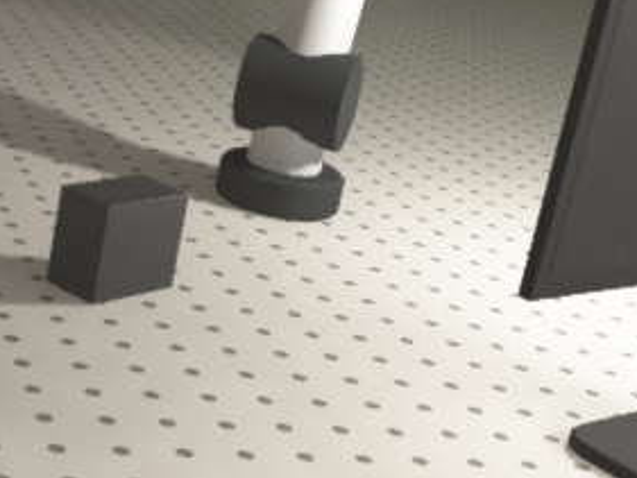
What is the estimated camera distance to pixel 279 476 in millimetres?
821

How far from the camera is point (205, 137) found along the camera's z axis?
1.502 m

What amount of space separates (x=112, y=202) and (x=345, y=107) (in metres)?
0.343

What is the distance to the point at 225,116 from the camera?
1.604 metres

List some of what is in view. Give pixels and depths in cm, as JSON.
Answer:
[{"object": "block", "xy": [116, 239], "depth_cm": 99.9}]

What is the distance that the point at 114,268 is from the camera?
1.007 m

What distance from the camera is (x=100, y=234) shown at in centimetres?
98.9

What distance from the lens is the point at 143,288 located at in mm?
1041

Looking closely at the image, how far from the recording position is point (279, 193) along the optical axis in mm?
1272

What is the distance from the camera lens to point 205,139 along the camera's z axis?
149.3 cm

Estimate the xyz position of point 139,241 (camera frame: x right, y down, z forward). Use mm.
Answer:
(-122, 2, 1019)

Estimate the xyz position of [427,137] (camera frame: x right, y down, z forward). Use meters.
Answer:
(0.122, -0.115, 1.707)
